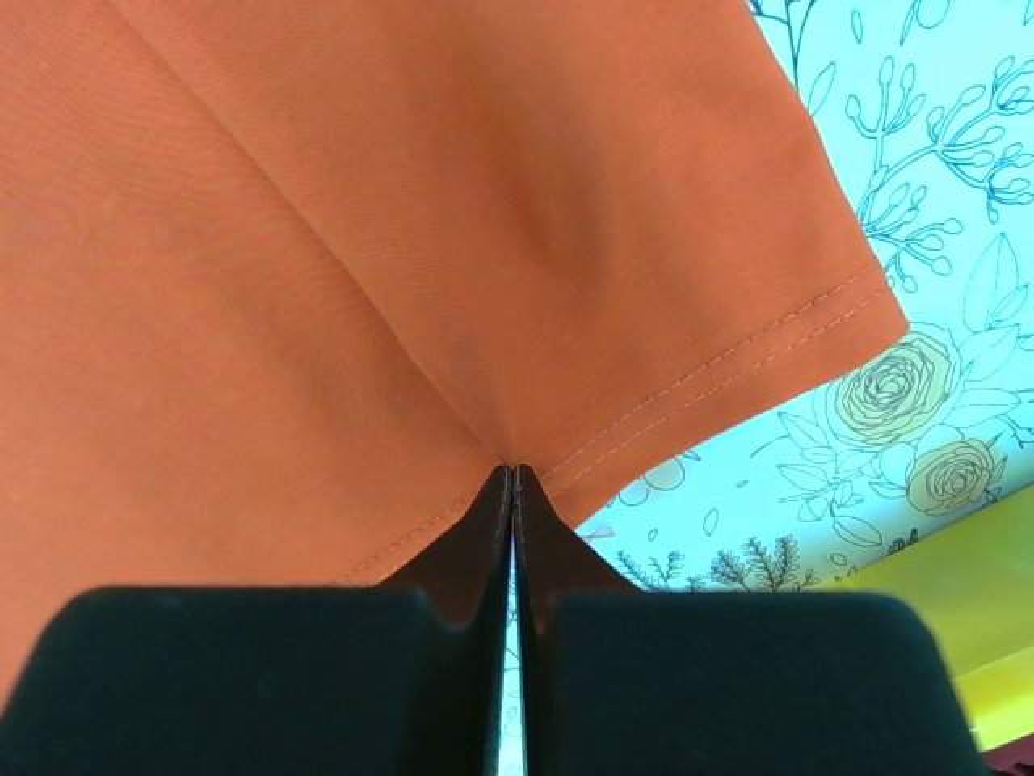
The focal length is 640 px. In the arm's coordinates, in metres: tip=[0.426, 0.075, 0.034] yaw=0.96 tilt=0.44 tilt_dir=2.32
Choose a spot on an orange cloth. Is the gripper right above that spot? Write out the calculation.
Orange cloth: at (346, 254)
Spot straight below the gripper: (508, 457)
Error right in the picture ~ -0.034 m
Error up in the picture ~ 0.049 m
Picture right, in the arm's axes = (cos(yaw), sin(yaw)) = (cos(0.96), sin(0.96)) = (0.574, 0.819)
Picture up, in the arm's axes = (-sin(yaw), cos(yaw)) = (-0.819, 0.574)
Move = error right * picture right + error up * picture up = -0.034 * (0.574, 0.819) + 0.049 * (-0.819, 0.574) = (-0.060, 0.000) m
Goal = tip + move = (0.426, 0.075) + (-0.060, 0.000) = (0.366, 0.075) m
Length of the move = sqrt((-0.060)**2 + 0.000**2) = 0.060 m
Lined up (within 0.02 m)? 0.060 >= 0.02, so no
